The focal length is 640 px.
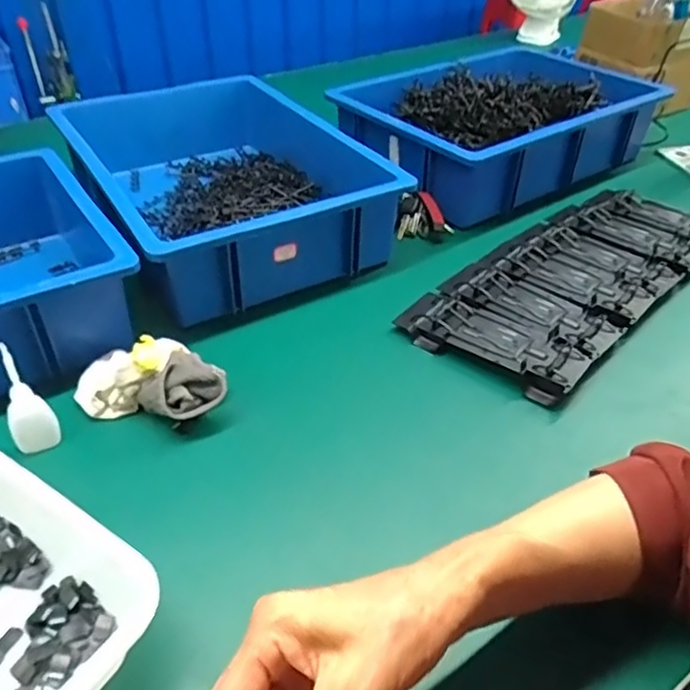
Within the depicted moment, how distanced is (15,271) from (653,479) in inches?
27.58

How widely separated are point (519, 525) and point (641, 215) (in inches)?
24.89

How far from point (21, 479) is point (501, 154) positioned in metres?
0.622

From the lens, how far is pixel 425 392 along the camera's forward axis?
0.621 meters

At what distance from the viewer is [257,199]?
79.2 cm

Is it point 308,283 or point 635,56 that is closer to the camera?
point 308,283

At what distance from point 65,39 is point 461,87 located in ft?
6.013

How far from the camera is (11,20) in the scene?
2.117 meters

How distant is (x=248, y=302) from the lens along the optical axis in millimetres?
692

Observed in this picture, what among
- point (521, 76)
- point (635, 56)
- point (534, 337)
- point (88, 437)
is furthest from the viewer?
point (635, 56)

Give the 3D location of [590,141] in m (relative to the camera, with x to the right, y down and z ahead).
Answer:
(0.350, -0.291, 0.907)

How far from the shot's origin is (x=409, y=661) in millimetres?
296

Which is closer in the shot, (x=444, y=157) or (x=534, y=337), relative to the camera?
(x=534, y=337)

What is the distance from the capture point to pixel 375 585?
0.320 metres

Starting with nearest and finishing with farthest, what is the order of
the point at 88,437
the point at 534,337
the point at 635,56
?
1. the point at 88,437
2. the point at 534,337
3. the point at 635,56

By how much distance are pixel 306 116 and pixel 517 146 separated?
0.918ft

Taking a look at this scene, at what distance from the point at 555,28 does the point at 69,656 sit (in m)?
1.642

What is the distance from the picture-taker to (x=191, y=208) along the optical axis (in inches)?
31.95

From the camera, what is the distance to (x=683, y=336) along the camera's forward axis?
669 mm

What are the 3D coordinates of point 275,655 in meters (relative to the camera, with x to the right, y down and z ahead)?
(-0.033, 0.146, 0.298)

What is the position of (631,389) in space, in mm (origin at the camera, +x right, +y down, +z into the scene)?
(273, 43, 604)

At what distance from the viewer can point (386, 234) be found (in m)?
0.768
